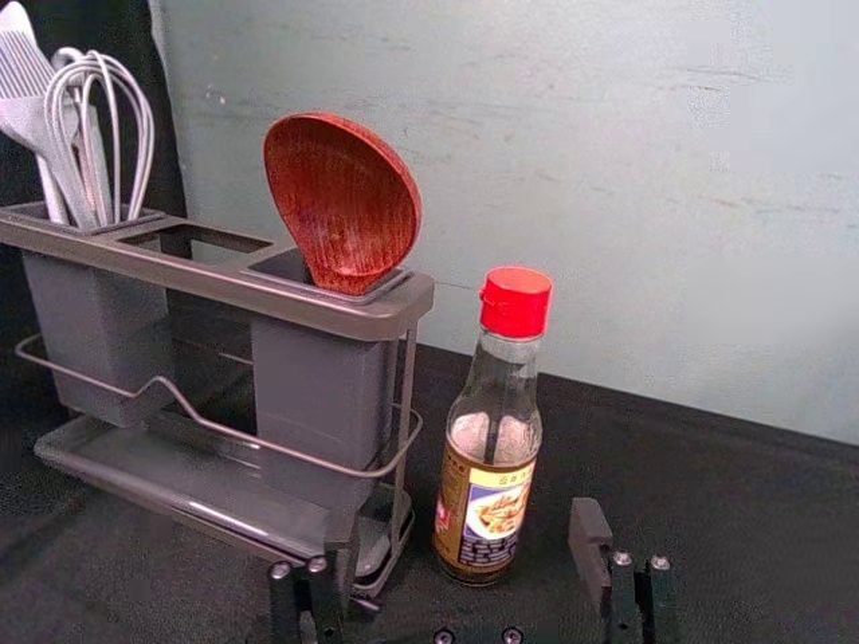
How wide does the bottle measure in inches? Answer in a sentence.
My estimate is 1.8 in.

